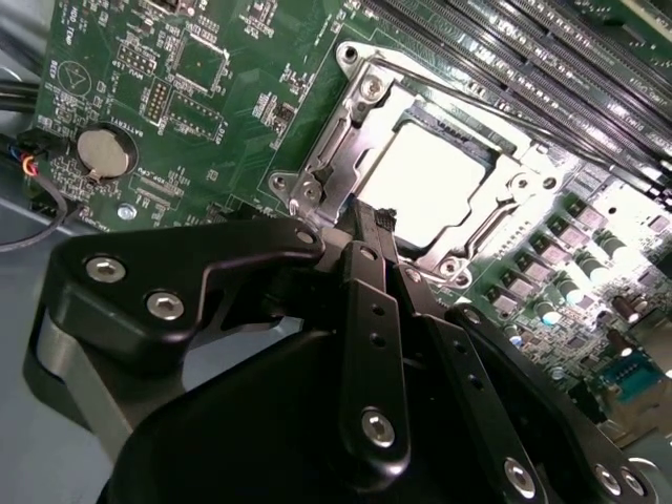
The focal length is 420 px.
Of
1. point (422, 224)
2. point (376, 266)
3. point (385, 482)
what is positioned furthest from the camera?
point (422, 224)

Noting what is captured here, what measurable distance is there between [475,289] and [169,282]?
154 mm

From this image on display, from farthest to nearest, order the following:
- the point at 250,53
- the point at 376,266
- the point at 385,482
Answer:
the point at 250,53 > the point at 376,266 > the point at 385,482

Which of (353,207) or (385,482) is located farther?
(353,207)

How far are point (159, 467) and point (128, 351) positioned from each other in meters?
0.021

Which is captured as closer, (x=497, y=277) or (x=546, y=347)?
(x=497, y=277)

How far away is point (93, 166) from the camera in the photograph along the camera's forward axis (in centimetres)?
16.4

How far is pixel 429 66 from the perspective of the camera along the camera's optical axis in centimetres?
14.5

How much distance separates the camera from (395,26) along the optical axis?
0.140 meters

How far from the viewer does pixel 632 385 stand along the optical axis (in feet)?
0.692

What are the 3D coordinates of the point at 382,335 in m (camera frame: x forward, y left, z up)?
(0.085, -0.010, -0.018)

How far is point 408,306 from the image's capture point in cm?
10.9

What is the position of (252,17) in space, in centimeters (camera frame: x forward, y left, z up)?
(14.1, 2.8, 7.9)

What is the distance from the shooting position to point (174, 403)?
2.47 inches

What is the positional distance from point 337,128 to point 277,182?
0.036m

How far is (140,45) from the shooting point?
146mm

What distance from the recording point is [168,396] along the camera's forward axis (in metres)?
0.068

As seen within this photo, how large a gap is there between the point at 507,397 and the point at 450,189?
8.6cm

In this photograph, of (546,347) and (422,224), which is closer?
(422,224)

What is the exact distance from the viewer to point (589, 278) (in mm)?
180

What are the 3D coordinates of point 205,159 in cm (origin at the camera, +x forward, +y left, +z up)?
(16.7, 5.2, 3.7)

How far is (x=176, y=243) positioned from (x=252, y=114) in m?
0.087

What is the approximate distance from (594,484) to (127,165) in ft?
0.572
